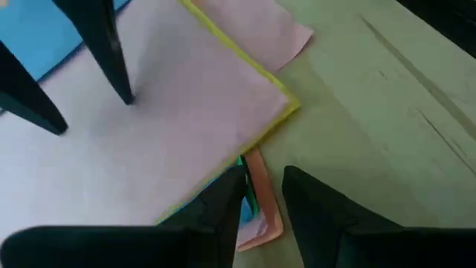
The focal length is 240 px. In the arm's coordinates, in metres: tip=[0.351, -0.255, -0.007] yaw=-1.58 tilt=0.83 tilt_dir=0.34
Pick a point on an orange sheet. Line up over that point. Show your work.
Orange sheet: at (262, 196)
Where the gripper would land: (262, 178)
Offset right in the image ≈ 0.000 m
Offset up in the image ≈ -0.008 m
Image right, in the arm's axes = (cos(yaw), sin(yaw)) = (cos(-1.58), sin(-1.58)) = (-0.009, -1.000)
Image up, in the arm's axes = (-sin(yaw), cos(yaw)) = (1.000, -0.009)
Move = offset right × image right + offset up × image up = 0.000 × (-0.009, -1.000) + (-0.008) × (1.000, -0.009) = (-0.008, 0.000) m
Goal = tip + move = (0.351, -0.255) + (-0.008, 0.000) = (0.343, -0.255) m
Length of the move = √((-0.008)² + 0.000²) = 0.008 m
Lined up to begin with (within 0.02 m)? 0.008 < 0.02, so yes
